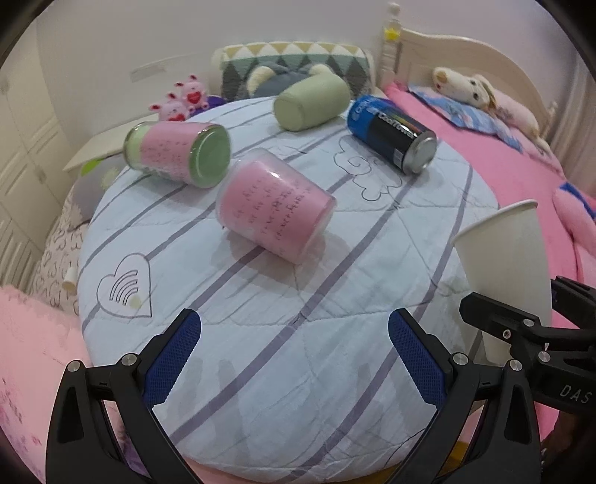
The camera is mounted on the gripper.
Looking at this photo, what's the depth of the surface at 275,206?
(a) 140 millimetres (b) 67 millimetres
(a)
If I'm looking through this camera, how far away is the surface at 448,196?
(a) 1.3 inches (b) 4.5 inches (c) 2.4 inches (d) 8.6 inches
(d)
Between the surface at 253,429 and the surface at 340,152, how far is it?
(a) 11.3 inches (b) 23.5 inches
(a)
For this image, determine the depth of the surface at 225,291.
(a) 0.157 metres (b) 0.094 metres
(a)
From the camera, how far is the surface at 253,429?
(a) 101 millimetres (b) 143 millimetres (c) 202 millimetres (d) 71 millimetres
(a)
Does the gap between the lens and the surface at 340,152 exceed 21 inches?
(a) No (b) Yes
(a)
